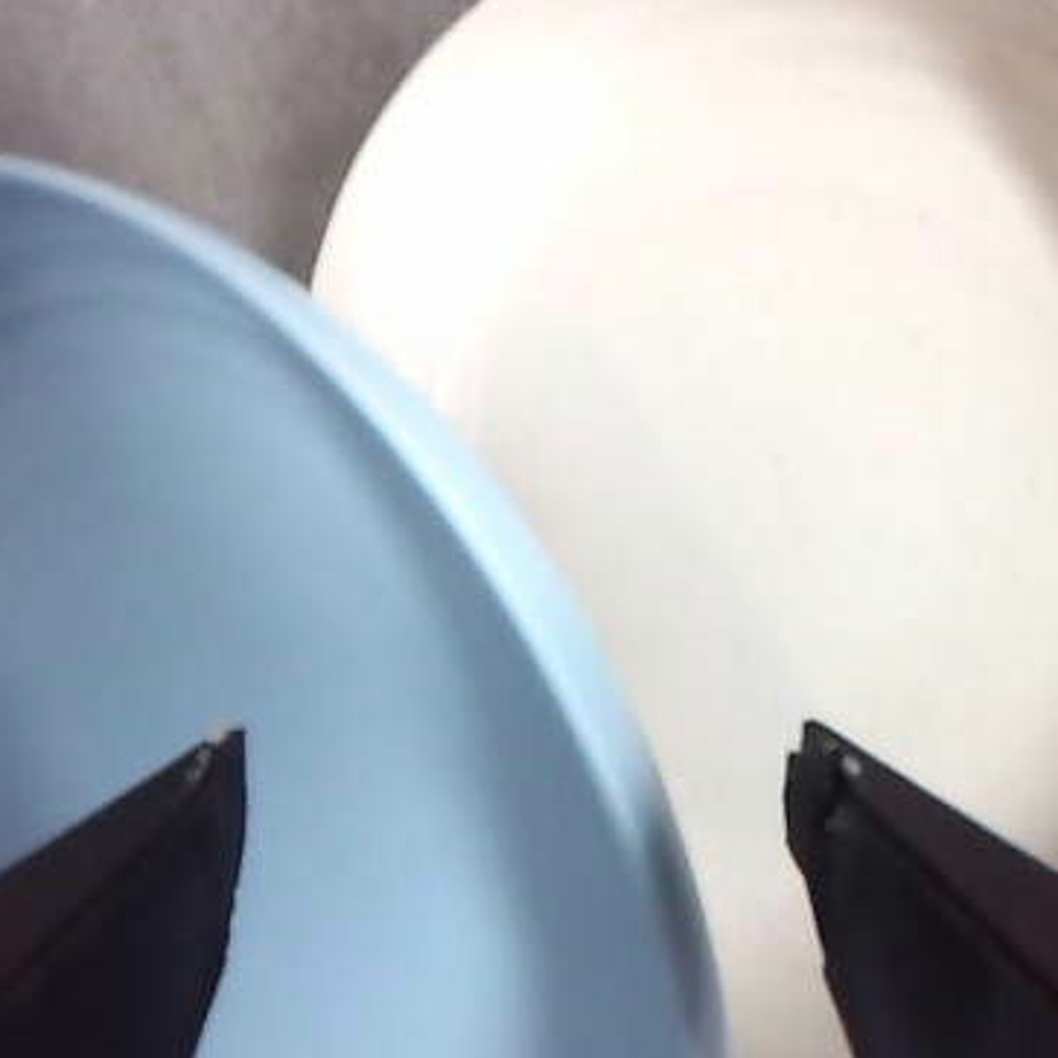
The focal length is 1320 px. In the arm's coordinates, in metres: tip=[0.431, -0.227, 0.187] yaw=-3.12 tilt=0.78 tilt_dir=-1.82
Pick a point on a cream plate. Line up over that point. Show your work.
Cream plate: at (937, 447)
Going straight down, the gripper lands at: (419, 844)
Error right in the image ≈ 0.082 m
Error up in the image ≈ 0.065 m
Image right, in the arm's axes = (cos(yaw), sin(yaw)) = (cos(-3.12), sin(-3.12)) = (-1.000, -0.022)
Image up, in the arm's axes = (-sin(yaw), cos(yaw)) = (0.022, -1.000)
Move = error right × image right + error up × image up = 0.082 × (-1.000, -0.022) + 0.065 × (0.022, -1.000) = (-0.081, -0.067) m
Goal = tip + move = (0.431, -0.227) + (-0.081, -0.067) = (0.350, -0.294) m
Distance to move = √((-0.081)² + (-0.067)²) = 0.105 m
Lined up before moving (within 0.02 m)? 0.105 ≥ 0.02, so no
